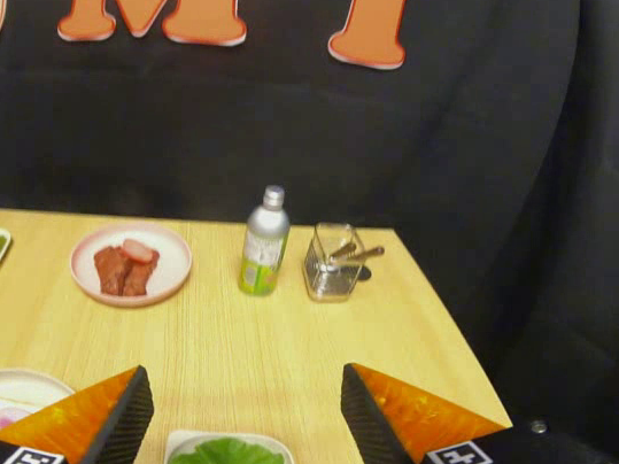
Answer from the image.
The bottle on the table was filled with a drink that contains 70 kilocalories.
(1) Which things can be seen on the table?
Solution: Plates and dishes of food, a bottle, and a clear container with utensils.
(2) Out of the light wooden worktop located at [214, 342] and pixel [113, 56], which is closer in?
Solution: The light wooden worktop located at [214, 342].
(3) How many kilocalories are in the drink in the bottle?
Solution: The drink in the bottle contains 70 kilocalories.
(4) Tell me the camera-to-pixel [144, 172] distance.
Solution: Roughly 708 millimeters.
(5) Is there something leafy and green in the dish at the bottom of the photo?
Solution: Yes, there is.
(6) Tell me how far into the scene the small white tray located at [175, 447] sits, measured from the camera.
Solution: Roughly 314 millimeters.
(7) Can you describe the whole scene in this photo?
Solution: A light wooden table stands in front of a dark curtain with large orange letters on it. On the table are plates and dishes of food, a silver and green bottle, and a clear container holding utensils. Two gripper fingers with orange inner parts reach in from the bottom of the view.
